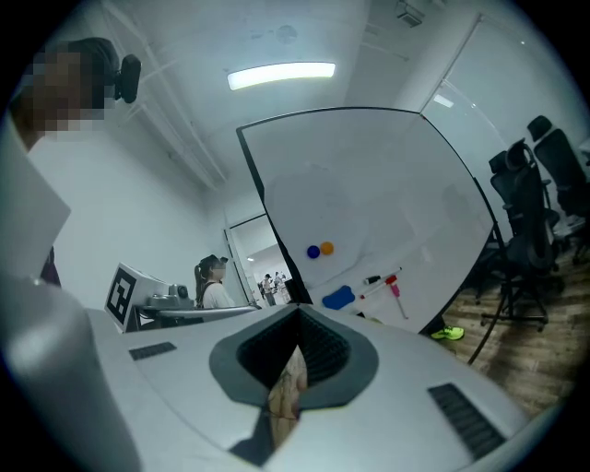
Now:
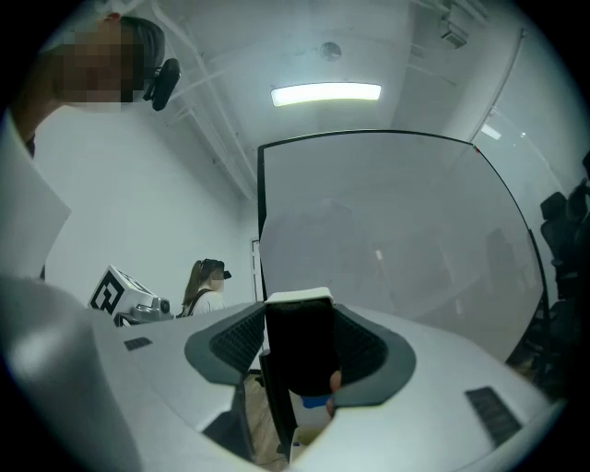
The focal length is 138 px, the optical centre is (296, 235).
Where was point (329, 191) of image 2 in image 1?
[306, 159]
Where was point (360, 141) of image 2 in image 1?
[323, 120]
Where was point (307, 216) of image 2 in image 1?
[295, 178]
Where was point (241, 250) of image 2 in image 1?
[215, 242]
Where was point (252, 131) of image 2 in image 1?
[207, 117]
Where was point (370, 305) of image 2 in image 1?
[351, 229]
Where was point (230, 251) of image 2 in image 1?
[205, 245]
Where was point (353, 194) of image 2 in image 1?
[324, 160]
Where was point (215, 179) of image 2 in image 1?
[174, 173]
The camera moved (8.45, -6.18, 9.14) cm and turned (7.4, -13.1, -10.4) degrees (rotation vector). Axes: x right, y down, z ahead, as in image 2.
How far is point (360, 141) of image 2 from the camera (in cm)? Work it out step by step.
Match in image 1: (323, 120)
Lens distortion: too large to triangulate
Depth by eye: about 39.0 cm
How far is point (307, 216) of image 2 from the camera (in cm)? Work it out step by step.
Match in image 1: (295, 178)
Lens distortion: small
Without the rotation = (295, 178) rotated by (-7.4, 13.1, 10.4) degrees = (335, 200)
Shift in x = 335 - 307 = 28 px
Pixels from centre = 335 - 296 = 39 px
Depth = (focal length * move right - pixels from centre * move ahead) / shift = (138 * 8.45 - 39 * 9.14) / 28 = (1166.1 - 356.46) / 28 = 809.64 / 28 = 28.9 cm
